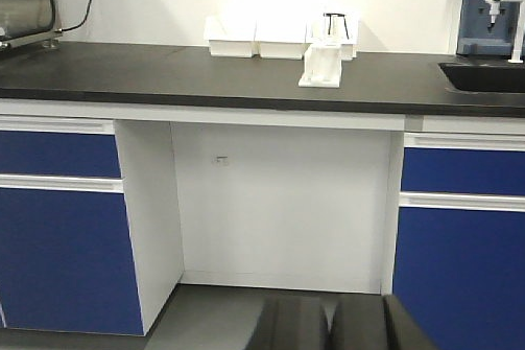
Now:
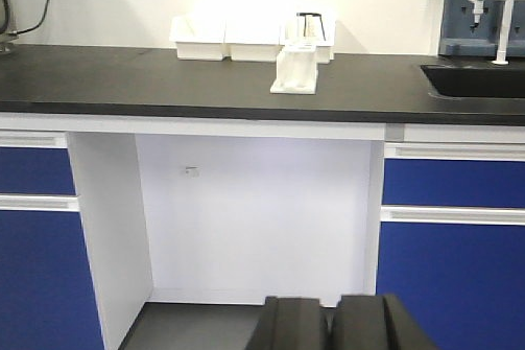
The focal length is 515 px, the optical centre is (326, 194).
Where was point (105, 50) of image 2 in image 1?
[143, 47]
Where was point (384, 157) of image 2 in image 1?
[404, 146]
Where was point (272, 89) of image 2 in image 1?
[300, 83]
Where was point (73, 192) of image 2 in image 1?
[119, 175]
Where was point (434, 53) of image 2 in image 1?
[452, 52]
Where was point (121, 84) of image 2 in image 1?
[162, 77]
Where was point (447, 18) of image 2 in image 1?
[465, 18]
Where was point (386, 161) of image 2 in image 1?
[405, 150]
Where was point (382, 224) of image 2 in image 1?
[400, 209]
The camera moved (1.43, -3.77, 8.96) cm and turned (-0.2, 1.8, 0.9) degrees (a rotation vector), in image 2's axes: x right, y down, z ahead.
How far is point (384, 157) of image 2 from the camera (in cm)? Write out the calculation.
Same point in image 1: (404, 146)
Lens distortion: small
Corrected for the turn = (404, 146) rotated by (0.2, -1.8, -0.9) degrees = (387, 143)
Shift in y = 143 - 157 = -14 px
Pixels from centre = 143 - 194 = -51 px
Depth = (focal length · move down - pixels from centre · move ahead) / shift = (515 · (-3.77) - (-51) · 8.96) / (-14) = (-1941.55 - (-456.96)) / (-14) = -1484.59 / (-14) = 106.0 cm
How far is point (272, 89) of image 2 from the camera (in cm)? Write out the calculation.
Same point in image 1: (300, 83)
Lens distortion: small
Corrected for the turn = (300, 83) rotated by (0.2, -1.8, -0.9) degrees = (282, 81)
Shift in x = 282 - 272 = 10 px
Pixels from centre = 282 - 326 = -44 px
Depth = (focal length · move right - pixels from centre · move ahead) / shift = (515 · 1.43 - (-44) · 8.96) / 10 = (736.45 - (-394.24)) / 10 = 1130.69 / 10 = 113.1 cm
